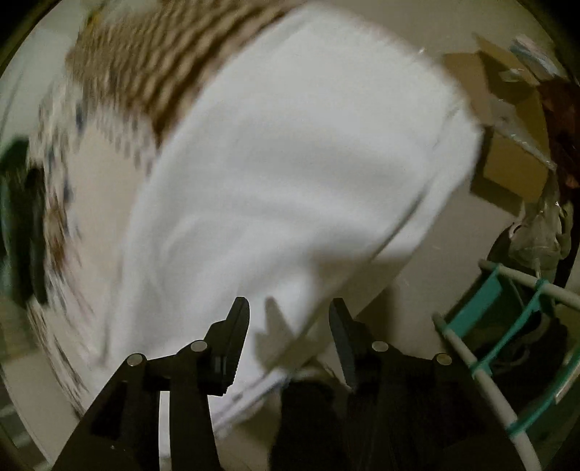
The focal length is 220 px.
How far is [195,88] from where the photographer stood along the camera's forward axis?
0.15 m

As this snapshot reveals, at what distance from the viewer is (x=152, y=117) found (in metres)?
0.17

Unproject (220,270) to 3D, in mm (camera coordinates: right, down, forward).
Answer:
(-50, 18, 161)

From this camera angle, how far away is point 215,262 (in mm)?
161

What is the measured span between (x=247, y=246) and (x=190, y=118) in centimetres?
11.9

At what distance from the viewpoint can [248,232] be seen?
150 mm

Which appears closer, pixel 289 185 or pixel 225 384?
pixel 225 384

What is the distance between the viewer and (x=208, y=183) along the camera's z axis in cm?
15.4

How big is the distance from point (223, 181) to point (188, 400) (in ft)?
0.45

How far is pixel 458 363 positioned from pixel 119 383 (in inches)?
4.82

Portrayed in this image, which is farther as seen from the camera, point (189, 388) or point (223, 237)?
point (223, 237)

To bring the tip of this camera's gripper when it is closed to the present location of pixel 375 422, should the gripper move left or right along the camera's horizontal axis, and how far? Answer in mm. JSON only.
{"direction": "right", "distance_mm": 23}

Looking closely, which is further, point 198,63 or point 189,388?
point 198,63

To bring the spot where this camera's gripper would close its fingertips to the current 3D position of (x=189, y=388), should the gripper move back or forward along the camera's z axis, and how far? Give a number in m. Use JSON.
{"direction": "back", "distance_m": 0.074}

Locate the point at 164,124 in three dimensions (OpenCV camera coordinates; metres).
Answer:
(-0.116, -0.115, 0.165)

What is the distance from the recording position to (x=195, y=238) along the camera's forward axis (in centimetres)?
16.3

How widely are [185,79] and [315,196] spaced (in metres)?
0.17

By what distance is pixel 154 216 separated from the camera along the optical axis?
0.17m

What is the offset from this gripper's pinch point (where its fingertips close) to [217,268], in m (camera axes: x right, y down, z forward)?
(-0.054, -0.020, 0.032)

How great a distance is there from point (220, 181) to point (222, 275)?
6.9cm

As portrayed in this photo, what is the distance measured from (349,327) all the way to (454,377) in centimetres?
4.9

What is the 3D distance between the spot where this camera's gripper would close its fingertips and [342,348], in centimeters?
4.9

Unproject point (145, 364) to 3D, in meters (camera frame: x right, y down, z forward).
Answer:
(-0.053, 0.044, 0.062)

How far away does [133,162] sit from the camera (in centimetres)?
18.1

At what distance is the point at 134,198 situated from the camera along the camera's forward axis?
183mm
